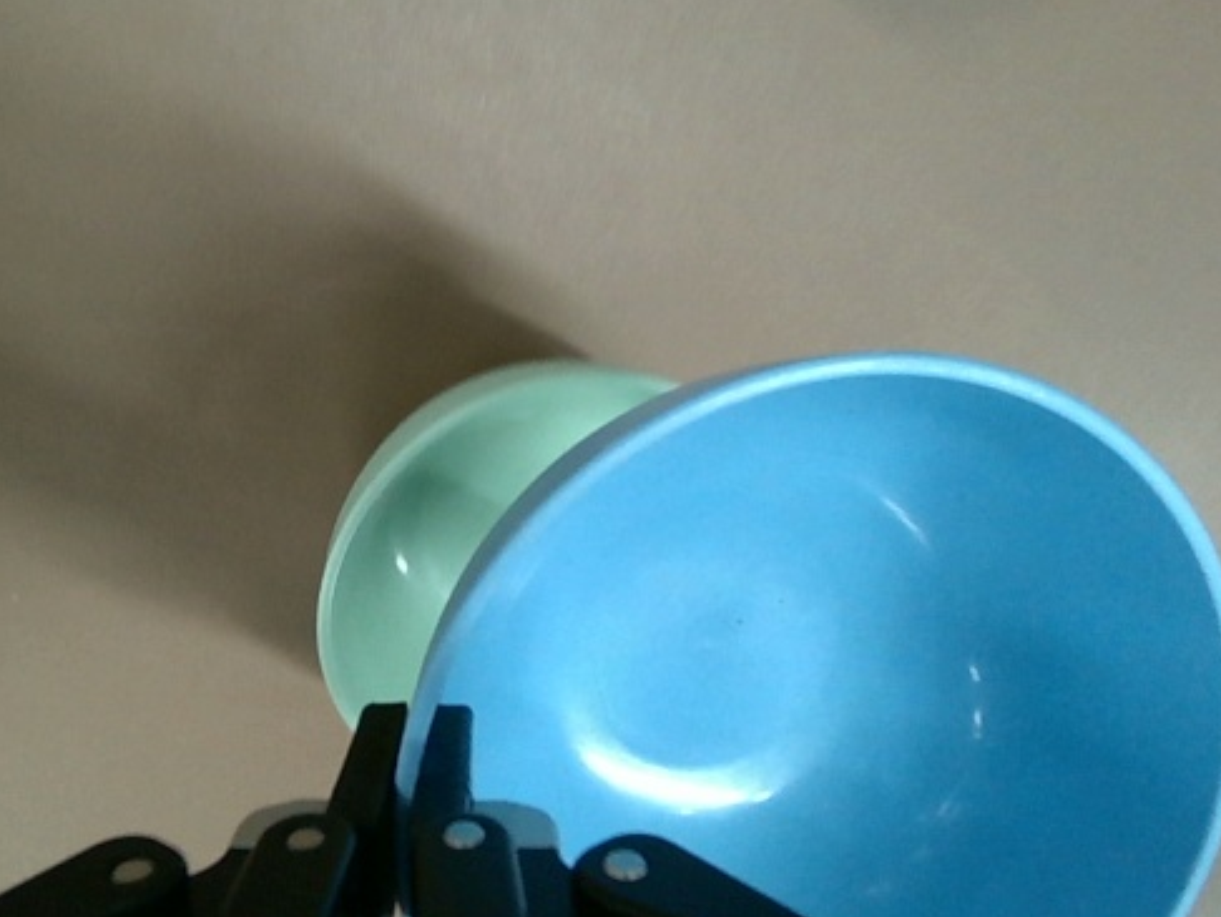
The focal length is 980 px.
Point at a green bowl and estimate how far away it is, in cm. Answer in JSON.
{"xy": [445, 508], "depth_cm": 28.7}
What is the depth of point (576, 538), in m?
0.174
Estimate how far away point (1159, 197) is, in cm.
33.9
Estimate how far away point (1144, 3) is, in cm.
31.0
